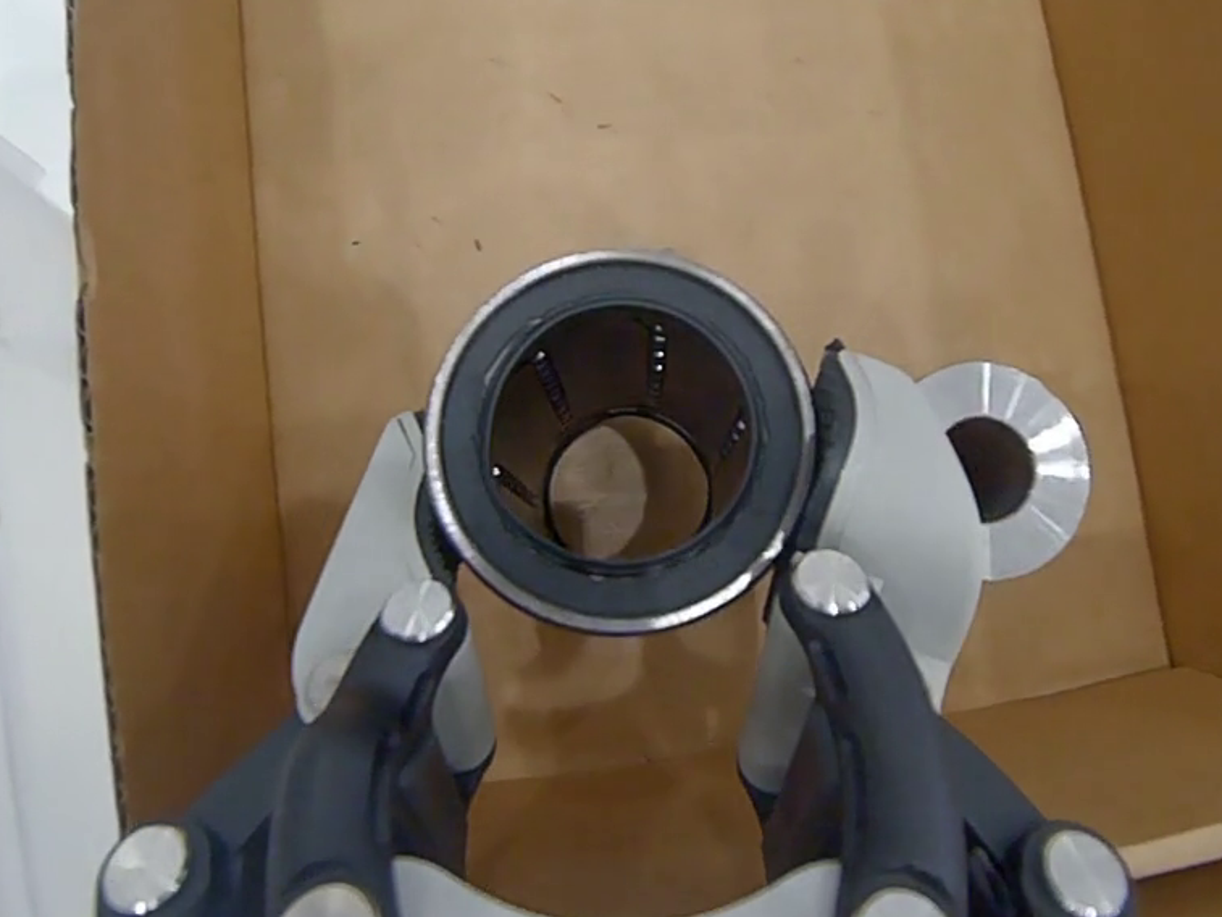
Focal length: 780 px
<question>With the gripper opened to 8.3 cm, will the metal cylinder at 646,443 fit between the fingers?</question>
<answer>yes</answer>
